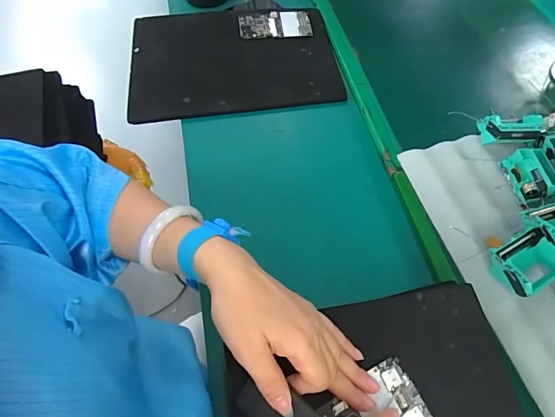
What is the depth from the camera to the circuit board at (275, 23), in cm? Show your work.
Edges: (238, 26), (311, 23)
True size across the view ≈ 13.4 cm
Size in pixels = √((311 − 238)² + (26 − 23)²) = 73 px
Focal length ≈ 370 px
Distance = focal length × true size / size in pixels = 370 × 13.4 / 73 = 67.9 cm
